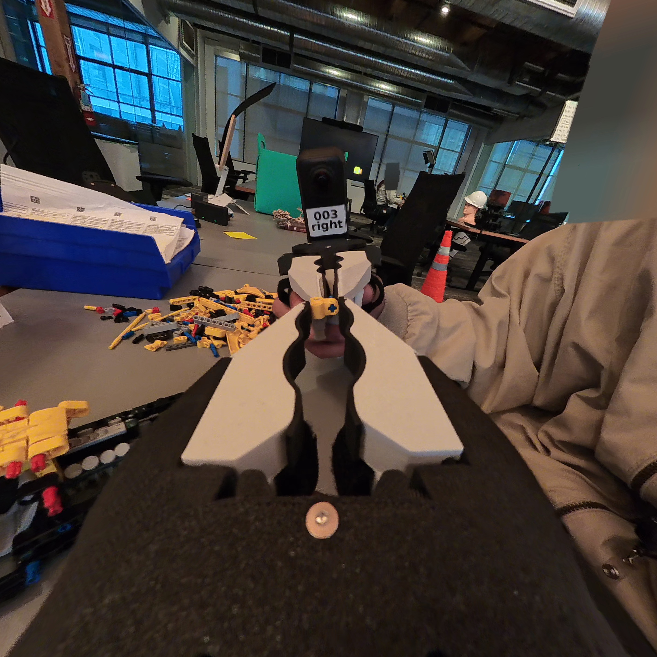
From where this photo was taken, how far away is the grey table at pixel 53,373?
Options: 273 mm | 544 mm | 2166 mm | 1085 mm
273 mm

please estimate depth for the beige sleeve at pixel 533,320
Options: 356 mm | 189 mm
356 mm

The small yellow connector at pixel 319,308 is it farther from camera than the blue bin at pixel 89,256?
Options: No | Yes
No

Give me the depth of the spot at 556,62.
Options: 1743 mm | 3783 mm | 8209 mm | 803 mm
3783 mm

